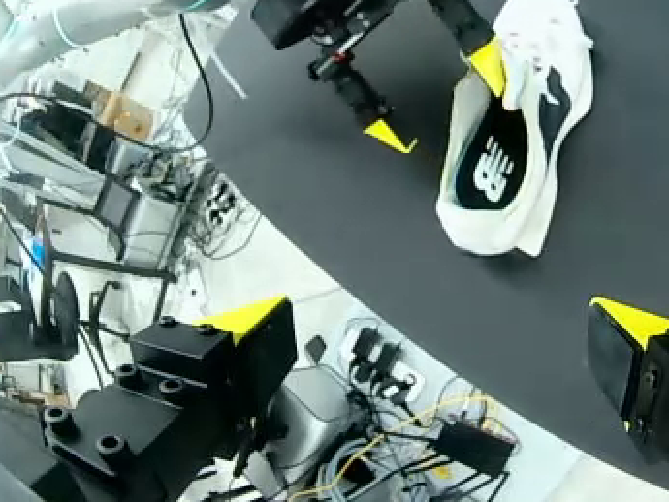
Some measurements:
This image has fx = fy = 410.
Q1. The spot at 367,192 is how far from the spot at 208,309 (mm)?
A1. About 1620 mm, straight-line.

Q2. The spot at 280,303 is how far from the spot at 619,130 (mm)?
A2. About 357 mm, straight-line.

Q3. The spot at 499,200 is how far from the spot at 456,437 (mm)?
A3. About 903 mm, straight-line.

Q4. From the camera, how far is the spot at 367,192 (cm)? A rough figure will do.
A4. The depth is 48 cm.

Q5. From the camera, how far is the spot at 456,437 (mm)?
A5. Depth: 1007 mm.

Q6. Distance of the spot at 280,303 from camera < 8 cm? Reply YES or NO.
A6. NO

